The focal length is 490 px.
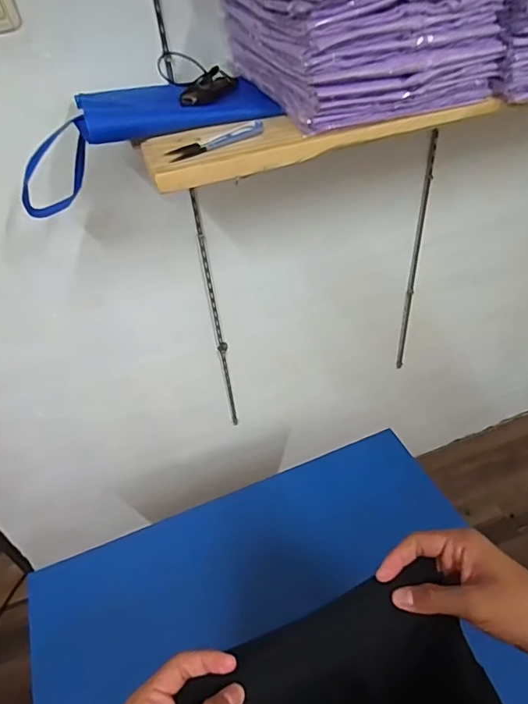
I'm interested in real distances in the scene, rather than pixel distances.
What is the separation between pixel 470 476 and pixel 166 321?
4.053 ft

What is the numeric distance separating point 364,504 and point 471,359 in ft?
2.81

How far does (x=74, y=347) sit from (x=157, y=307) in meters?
0.20

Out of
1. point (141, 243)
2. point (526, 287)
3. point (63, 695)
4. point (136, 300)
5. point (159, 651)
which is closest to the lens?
point (63, 695)

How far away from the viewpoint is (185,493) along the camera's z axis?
1.42 meters

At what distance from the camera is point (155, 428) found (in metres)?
1.28

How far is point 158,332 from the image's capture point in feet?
3.57

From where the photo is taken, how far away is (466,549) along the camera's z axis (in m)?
0.43

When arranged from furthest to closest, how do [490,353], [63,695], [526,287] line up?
[490,353] > [526,287] > [63,695]

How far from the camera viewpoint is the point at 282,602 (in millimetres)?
872

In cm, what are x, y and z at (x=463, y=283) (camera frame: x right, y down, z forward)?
(56.2, -19.2, 139.3)

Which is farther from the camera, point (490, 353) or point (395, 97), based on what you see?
point (490, 353)

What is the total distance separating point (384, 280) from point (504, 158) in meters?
0.40

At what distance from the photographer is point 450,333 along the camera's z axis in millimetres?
1475

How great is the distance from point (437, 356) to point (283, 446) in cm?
54.4

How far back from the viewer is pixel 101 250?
35.60 inches

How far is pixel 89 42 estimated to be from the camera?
0.70m

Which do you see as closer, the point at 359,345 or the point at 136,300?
the point at 136,300

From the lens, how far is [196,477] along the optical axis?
140.5 centimetres

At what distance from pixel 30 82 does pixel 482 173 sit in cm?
100.9

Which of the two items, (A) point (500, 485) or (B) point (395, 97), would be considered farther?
(A) point (500, 485)

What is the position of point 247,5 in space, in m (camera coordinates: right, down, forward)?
(-0.021, -0.440, 0.627)

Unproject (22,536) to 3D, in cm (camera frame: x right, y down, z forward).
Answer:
(-65.9, 50.3, 131.7)
